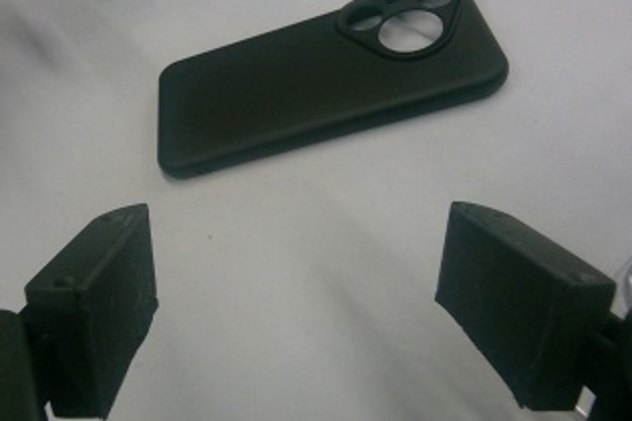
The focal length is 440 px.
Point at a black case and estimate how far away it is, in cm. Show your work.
Location: (331, 83)
Edge pixels: (158, 120), (488, 30)
Size in the image = sqrt((488 - 158)**2 + (120 - 30)**2) = 342 px
Real size ~ 16.1 cm
Depth = focal length * real size / size in the image = 440 * 16.1 / 342 = 20.7 cm
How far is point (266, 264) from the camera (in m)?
0.18
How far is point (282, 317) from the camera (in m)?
0.17
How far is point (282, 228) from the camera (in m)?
0.19
